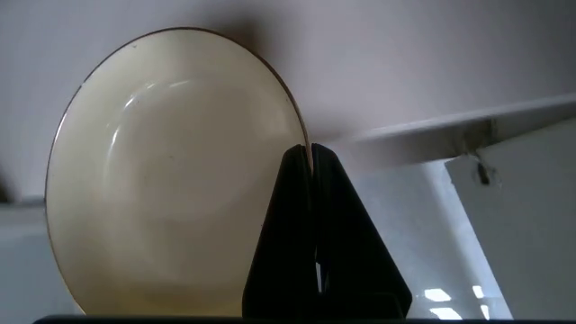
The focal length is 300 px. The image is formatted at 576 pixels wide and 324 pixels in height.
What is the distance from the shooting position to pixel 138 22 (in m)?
0.214

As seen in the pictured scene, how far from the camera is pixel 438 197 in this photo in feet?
1.716

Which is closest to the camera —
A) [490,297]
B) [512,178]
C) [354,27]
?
[354,27]

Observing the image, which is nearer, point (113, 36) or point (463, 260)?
point (113, 36)

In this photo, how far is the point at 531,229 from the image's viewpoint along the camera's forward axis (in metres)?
0.264

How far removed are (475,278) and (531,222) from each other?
0.971 feet

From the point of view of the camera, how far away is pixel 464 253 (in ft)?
1.658

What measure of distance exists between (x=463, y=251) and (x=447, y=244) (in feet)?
0.090

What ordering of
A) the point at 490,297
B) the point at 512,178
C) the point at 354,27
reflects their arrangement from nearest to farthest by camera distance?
the point at 354,27 < the point at 512,178 < the point at 490,297

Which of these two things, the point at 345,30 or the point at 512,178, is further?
the point at 512,178

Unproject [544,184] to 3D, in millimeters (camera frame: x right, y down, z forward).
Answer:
(209, 19, 239)

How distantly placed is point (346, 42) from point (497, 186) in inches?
9.37

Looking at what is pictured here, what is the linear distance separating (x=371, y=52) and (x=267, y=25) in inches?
2.68

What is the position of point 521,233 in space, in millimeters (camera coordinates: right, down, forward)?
(223, 70, 281)

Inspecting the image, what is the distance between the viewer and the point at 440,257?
1.685 ft

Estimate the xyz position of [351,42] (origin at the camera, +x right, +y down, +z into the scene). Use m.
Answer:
(0.038, -0.070, 0.177)

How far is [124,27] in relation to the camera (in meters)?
0.217

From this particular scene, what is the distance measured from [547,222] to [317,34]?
24.0 cm

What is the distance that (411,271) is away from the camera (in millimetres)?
524

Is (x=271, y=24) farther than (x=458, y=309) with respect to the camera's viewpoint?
No

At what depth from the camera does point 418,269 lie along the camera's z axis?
521mm

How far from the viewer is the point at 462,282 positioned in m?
0.502

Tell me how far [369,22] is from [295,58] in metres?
0.048
